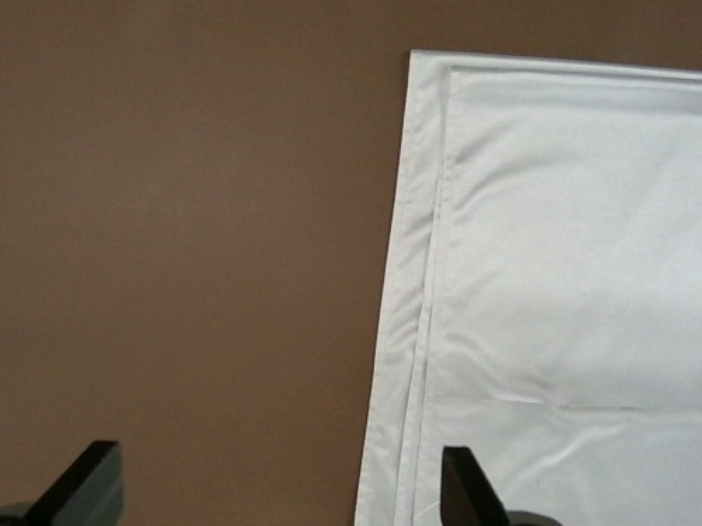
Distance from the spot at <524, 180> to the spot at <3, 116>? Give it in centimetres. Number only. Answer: 58.4
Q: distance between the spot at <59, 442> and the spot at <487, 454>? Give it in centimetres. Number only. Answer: 48.7
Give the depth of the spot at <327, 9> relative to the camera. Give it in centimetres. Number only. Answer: 58.8
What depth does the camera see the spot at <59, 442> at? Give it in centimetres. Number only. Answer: 60.9
